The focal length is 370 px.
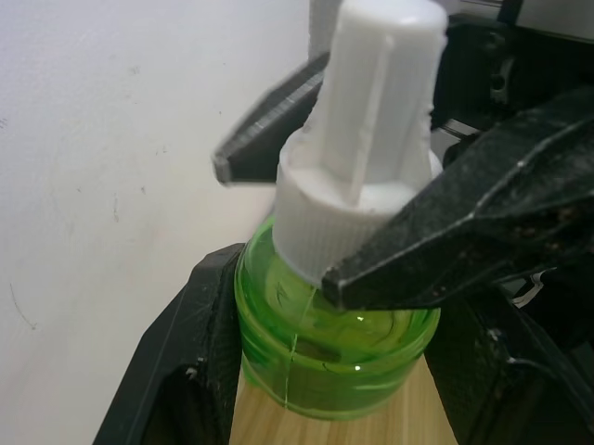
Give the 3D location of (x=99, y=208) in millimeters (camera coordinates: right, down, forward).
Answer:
(-163, -11, 305)

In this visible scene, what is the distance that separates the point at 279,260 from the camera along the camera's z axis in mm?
68

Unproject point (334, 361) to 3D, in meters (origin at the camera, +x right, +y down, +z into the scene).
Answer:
(0.007, 0.025, 0.065)

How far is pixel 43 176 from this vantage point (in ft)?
0.824

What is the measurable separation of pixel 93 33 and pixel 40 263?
0.175 metres

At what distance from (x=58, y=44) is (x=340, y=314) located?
0.931 ft

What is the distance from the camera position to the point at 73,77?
0.264 metres

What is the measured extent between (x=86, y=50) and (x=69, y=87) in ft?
0.110

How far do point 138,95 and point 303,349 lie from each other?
1.072 ft

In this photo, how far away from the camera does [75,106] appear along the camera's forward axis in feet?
0.884

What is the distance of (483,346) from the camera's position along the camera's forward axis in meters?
0.061

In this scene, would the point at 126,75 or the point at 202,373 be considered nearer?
the point at 202,373

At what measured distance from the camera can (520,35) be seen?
0.092 metres

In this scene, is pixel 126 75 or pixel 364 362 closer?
pixel 364 362

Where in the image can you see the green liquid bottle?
(335,342)

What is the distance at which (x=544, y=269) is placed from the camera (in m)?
0.067

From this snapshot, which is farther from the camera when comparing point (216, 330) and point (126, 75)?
point (126, 75)

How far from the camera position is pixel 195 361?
0.189 feet
